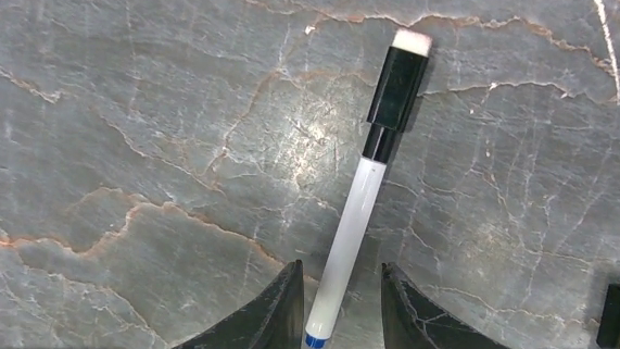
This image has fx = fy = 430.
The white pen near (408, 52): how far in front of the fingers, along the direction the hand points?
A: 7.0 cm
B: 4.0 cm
B

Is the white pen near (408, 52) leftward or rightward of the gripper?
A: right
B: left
A

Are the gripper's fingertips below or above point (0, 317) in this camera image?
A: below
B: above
B

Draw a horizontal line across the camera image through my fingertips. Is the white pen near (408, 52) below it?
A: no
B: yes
A

